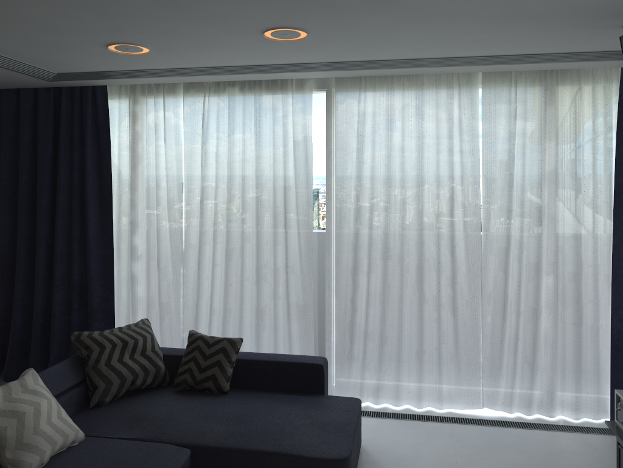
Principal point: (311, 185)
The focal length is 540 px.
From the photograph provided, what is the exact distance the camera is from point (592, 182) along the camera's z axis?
154 inches

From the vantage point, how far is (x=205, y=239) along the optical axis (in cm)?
446

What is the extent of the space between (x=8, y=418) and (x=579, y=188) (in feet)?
12.4

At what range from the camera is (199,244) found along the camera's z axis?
4.43 meters

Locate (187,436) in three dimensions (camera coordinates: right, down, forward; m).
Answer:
(-0.69, 1.39, 2.98)

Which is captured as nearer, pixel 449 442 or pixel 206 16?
pixel 206 16

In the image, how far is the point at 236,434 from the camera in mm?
2991

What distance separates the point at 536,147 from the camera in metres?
3.97

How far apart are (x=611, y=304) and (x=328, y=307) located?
82.1 inches

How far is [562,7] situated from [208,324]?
343 centimetres

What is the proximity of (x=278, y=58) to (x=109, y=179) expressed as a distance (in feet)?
6.43

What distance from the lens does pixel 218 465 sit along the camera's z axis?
2886 millimetres

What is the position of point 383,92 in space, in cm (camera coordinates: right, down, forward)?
(56, -73, 421)

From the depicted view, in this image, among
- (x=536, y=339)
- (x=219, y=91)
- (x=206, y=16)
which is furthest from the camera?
(x=219, y=91)

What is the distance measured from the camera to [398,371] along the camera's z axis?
13.5ft

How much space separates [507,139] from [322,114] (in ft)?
4.77

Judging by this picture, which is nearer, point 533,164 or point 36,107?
point 533,164

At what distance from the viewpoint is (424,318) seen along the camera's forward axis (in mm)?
4095

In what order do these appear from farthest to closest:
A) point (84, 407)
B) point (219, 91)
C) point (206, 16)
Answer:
point (219, 91)
point (84, 407)
point (206, 16)

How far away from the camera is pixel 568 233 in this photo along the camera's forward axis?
13.0 ft

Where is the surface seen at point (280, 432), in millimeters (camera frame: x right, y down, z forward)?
(-173, 1383, 3022)

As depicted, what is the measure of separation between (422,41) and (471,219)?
1529 mm

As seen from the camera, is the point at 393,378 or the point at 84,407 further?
the point at 393,378
